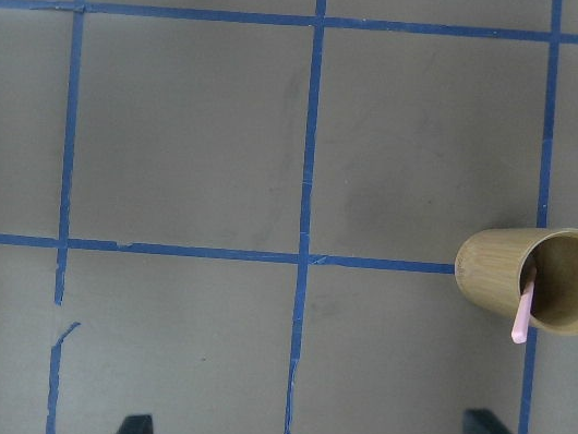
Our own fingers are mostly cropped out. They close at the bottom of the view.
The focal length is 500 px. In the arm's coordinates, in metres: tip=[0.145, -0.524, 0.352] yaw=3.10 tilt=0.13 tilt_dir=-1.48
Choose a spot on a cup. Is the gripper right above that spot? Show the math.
Cup: at (574, 286)
Spot straight below the gripper: (286, 308)
Offset right in the image ≈ 0.246 m
Offset up in the image ≈ 0.023 m
Image right, in the arm's axes = (cos(yaw), sin(yaw)) = (cos(3.10), sin(3.10)) = (-0.999, 0.042)
Image up, in the arm's axes = (-sin(yaw), cos(yaw)) = (-0.042, -0.999)
Move = offset right × image right + offset up × image up = 0.246 × (-0.999, 0.042) + 0.023 × (-0.042, -0.999) = (-0.247, -0.013) m
Target = tip + move = (0.145, -0.524) + (-0.247, -0.013) = (-0.102, -0.537) m
Length of the move = √((-0.247)² + (-0.013)²) = 0.247 m
Lined up (within 0.02 m)? 0.247 ≥ 0.02, so no
